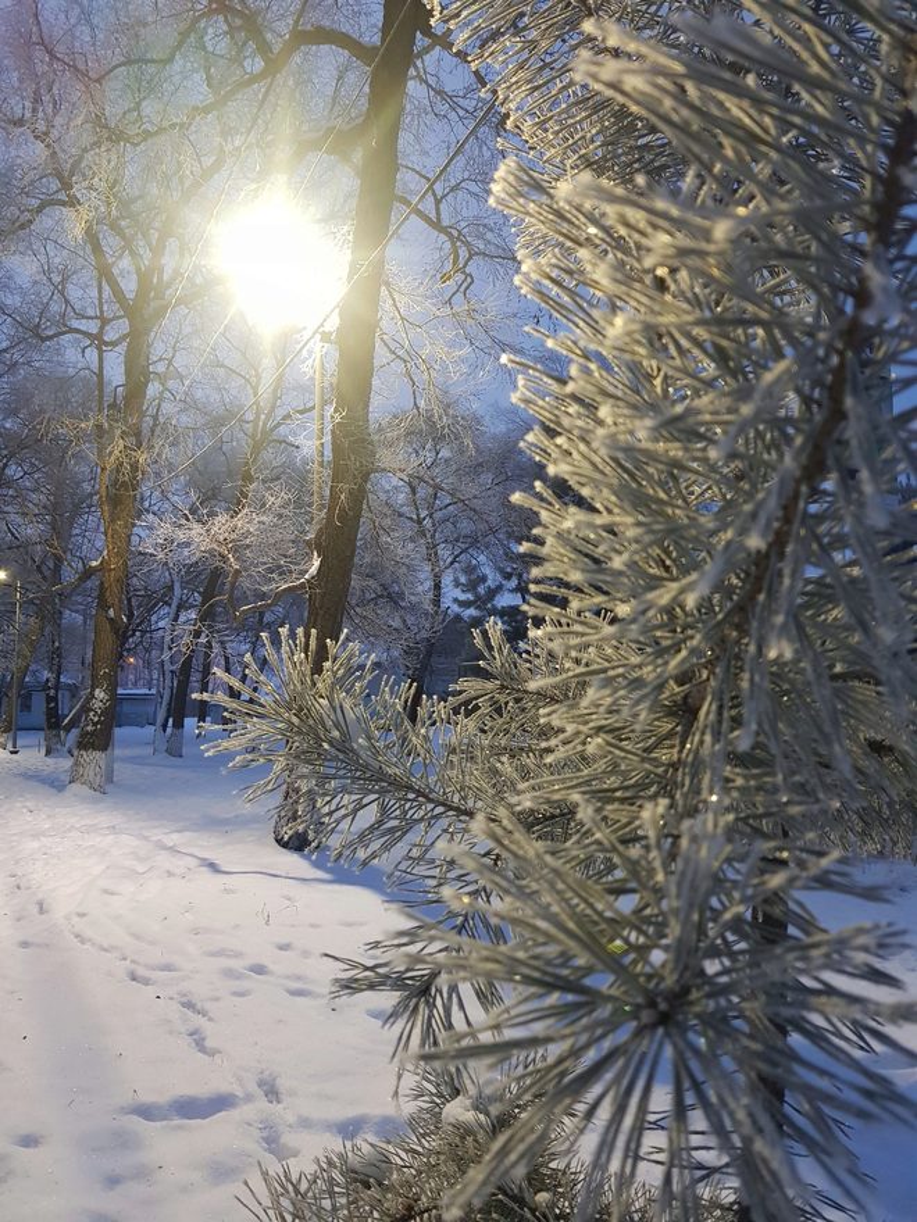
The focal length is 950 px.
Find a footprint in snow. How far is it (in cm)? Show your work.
Pixel: (185, 1107)
Edges: (125, 1114), (241, 1101)
Size in the image = √((241 - 125)² + (1114 - 1101)²) = 117 px
Real size ≈ 37.0 cm
Depth = focal length · real size / size in the image = 950 · 37.0 / 117 = 300.4 cm
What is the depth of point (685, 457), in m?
1.05
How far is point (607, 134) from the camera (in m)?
1.39
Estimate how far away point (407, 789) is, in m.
1.51
